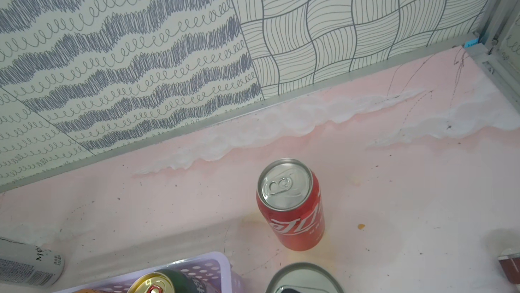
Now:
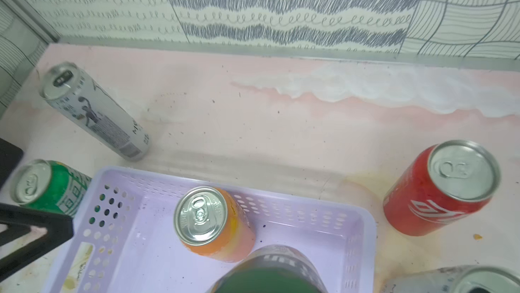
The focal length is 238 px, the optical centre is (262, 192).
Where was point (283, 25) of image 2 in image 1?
[164, 114]
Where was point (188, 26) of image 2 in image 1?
[87, 143]
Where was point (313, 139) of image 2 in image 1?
[209, 197]
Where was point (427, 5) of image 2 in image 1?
[260, 62]
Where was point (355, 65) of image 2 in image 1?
[231, 122]
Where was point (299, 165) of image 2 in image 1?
[201, 226]
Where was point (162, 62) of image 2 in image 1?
[70, 181]
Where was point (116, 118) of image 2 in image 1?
[11, 254]
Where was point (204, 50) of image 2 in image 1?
[107, 157]
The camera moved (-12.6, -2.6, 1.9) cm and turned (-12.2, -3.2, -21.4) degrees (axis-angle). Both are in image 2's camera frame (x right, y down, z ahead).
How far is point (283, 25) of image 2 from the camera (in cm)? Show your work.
Match in image 1: (164, 114)
Lens distortion: small, but non-square pixels can throw off triangulation
Estimated depth ≈ 42.1 cm
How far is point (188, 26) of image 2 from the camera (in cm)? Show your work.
Match in image 1: (87, 143)
Lens distortion: small, but non-square pixels can throw off triangulation
Estimated depth ≈ 47.5 cm
